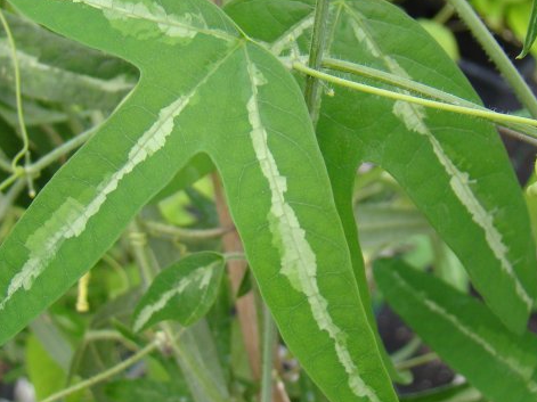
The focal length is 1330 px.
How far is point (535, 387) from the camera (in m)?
0.301
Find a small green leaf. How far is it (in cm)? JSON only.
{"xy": [181, 292], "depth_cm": 29.8}
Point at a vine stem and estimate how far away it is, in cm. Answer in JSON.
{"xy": [494, 56], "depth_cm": 26.7}
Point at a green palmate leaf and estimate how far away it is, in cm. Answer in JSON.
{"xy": [157, 145], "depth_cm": 24.0}
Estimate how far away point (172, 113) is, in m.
0.241
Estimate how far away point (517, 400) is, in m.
0.301
